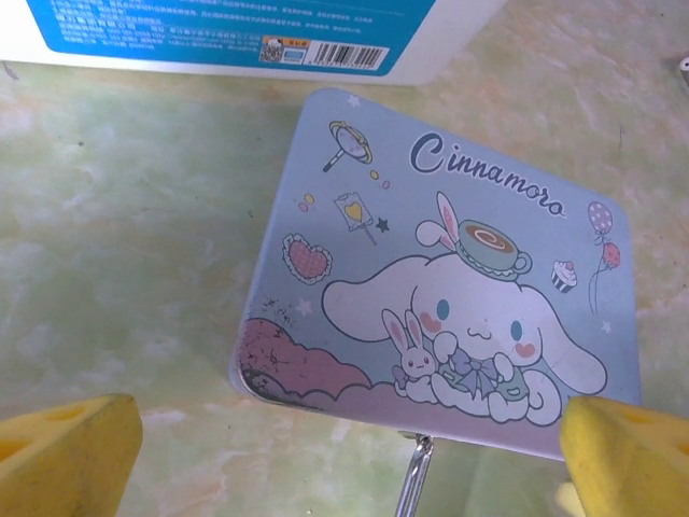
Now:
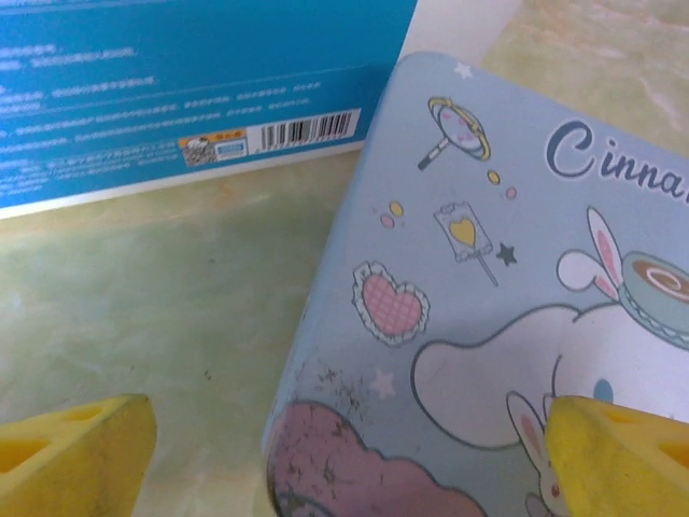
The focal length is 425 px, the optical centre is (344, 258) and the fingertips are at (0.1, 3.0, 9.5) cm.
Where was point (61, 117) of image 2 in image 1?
out of view
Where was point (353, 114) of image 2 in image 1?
[383, 52]
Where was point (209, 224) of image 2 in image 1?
[260, 112]
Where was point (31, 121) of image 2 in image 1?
out of view
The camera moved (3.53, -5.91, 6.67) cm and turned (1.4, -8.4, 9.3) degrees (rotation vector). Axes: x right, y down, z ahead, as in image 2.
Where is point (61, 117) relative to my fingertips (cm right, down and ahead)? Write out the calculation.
In image 1: out of view, so can't triangulate
Estimated depth: about 12.9 cm
Right of the camera = (x - centre x) * depth / focal length = (61 - 344) * 12.9 / 425 = -8.6 cm
Down from the camera = (y - centre y) * depth / focal length = (117 - 258) * 12.9 / 425 = -4.3 cm
Offset = (right, down, depth) - fingertips = (-8.6, -4.3, 12.9) - (0.1, 3.0, 9.5) = (-8.7, -7.3, 3.4) cm
Between the fingers? no
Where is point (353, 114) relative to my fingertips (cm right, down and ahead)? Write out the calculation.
In image 1: (383, 52)
Lens distortion: small
Without the rotation = (383, 52) rotated by (-1.4, 8.4, -9.3) degrees = (412, 52)
Parallax in y = 52 - 114 = -62 px
Pixels from centre = 52 - 258 = -206 px
Depth = (focal length * move down - pixels from centre * move ahead) / parallax = (425 * (-5.91) - (-206) * 6.67) / (-62) = (-2511.75 - (-1374.02)) / (-62) = -1137.73 / (-62) = 18.4 cm
Right of the camera = (x - centre x) * depth / focal length = (353 - 344) * 18.4 / 425 = 0.4 cm
Down from the camera = (y - centre y) * depth / focal length = (114 - 258) * 18.4 / 425 = -6.2 cm
Offset = (right, down, depth) - fingertips = (0.4, -6.2, 18.4) - (0.1, 3.0, 9.5) = (0.3, -9.2, 8.9) cm
Between the fingers? no
